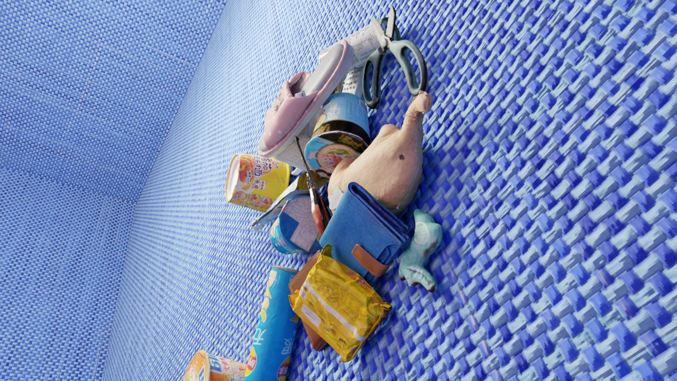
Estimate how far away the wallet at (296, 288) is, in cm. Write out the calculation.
Edge pixels: (325, 247), (320, 351)
Physical span across the view: about 16.0 cm
Apparent span = sqrt((325 - 320)^2 + (351 - 247)^2) = 104 px
Focal length: about 490 px
Depth = focal length * physical span / apparent span = 490 * 16.0 / 104 = 75.4 cm
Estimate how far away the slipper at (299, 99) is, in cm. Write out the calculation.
Edge pixels: (347, 42), (258, 153)
Physical span across the view: about 24.8 cm
Apparent span = sqrt((347 - 258)^2 + (153 - 42)^2) = 142 px
Depth = focal length * physical span / apparent span = 490 * 24.8 / 142 = 85.6 cm
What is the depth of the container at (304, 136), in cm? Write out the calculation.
Edge pixels: (321, 107), (274, 158)
Physical span across the view: about 13.2 cm
Apparent span = sqrt((321 - 274)^2 + (158 - 107)^2) = 69 px
Depth = focal length * physical span / apparent span = 490 * 13.2 / 69 = 93.7 cm
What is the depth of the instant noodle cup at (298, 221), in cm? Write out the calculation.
Edge pixels: (296, 196), (296, 253)
Physical span across the view: about 9.9 cm
Apparent span = 253 - 196 = 57 px
Depth = focal length * physical span / apparent span = 490 * 9.9 / 57 = 85.1 cm
